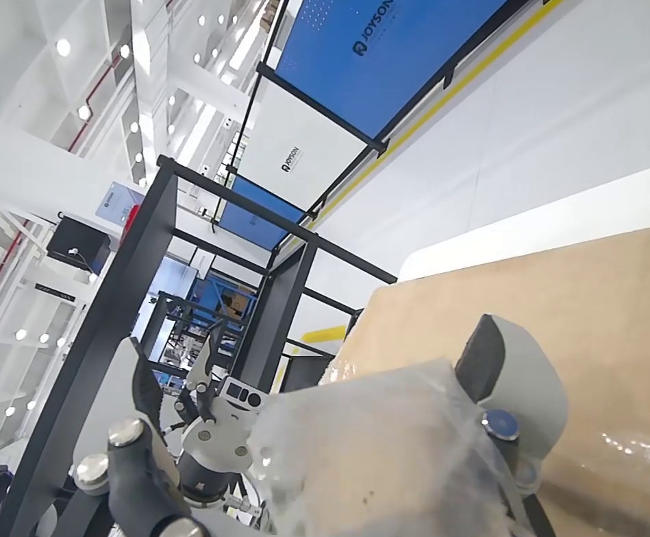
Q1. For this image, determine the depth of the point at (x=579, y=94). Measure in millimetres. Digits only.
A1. 1259

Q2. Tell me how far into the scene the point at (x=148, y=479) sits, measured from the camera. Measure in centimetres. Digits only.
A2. 7

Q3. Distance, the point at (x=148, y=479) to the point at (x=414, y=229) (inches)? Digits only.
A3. 75

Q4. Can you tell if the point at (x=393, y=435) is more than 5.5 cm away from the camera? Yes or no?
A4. yes

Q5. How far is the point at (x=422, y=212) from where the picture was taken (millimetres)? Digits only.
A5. 1882

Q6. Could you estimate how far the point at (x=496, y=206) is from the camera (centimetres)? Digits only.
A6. 138

